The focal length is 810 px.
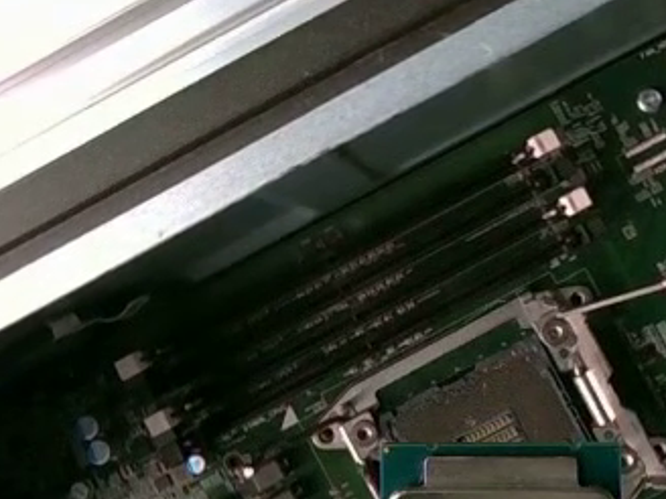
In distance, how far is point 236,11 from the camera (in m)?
0.296

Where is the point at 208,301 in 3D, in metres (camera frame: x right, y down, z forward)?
(-0.041, 0.017, 0.278)

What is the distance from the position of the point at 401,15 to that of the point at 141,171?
0.045 metres

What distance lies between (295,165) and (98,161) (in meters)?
0.030

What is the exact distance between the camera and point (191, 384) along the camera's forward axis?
277 mm

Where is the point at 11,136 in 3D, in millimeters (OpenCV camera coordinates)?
(-117, -42, 311)

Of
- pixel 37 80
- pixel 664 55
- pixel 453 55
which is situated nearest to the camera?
pixel 453 55

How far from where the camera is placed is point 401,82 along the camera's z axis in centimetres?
11.7

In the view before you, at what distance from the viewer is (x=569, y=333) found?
9.81 inches

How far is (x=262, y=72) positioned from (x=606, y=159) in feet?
0.548

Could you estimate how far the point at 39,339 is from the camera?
238mm

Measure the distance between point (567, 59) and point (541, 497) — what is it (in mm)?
136

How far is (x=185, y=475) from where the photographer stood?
27.8cm

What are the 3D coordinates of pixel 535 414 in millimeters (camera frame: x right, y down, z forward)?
(66, 54, 257)

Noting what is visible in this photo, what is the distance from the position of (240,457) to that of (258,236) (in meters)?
0.074

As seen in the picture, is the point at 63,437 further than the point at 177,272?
Yes

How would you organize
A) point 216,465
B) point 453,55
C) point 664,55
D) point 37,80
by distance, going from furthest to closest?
1. point 37,80
2. point 216,465
3. point 664,55
4. point 453,55

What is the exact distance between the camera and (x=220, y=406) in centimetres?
27.6

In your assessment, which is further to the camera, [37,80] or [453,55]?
[37,80]

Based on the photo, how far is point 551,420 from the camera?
0.839 ft

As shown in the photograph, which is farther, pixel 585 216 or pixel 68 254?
pixel 585 216

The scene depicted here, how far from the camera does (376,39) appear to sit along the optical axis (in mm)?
117

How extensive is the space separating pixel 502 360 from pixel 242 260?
3.62 inches
